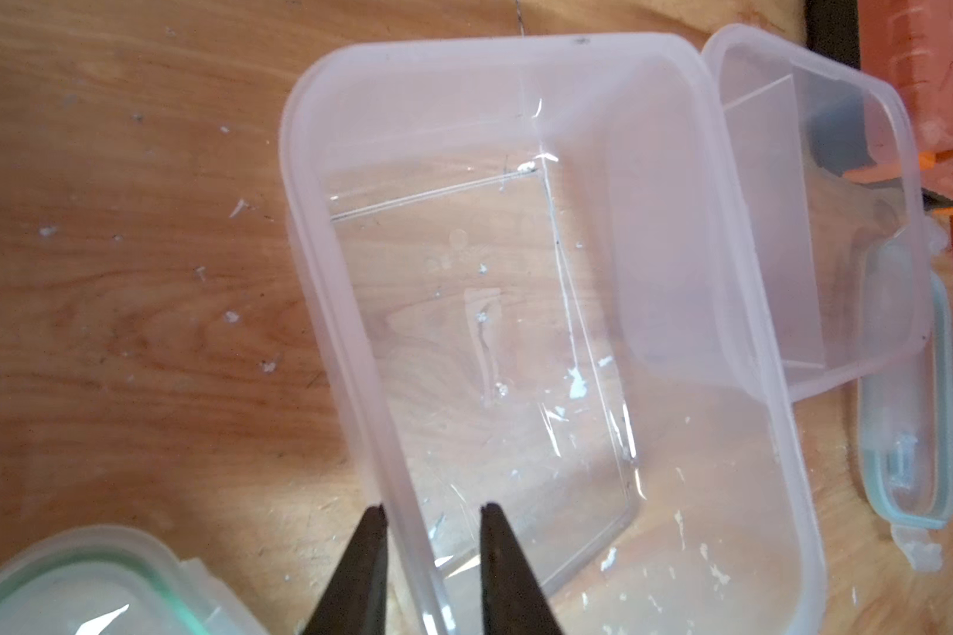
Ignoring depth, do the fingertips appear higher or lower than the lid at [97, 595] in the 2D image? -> In the 2D image, the fingertips appear higher than the lid at [97, 595].
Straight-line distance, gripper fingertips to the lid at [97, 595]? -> That's about 0.089 m.
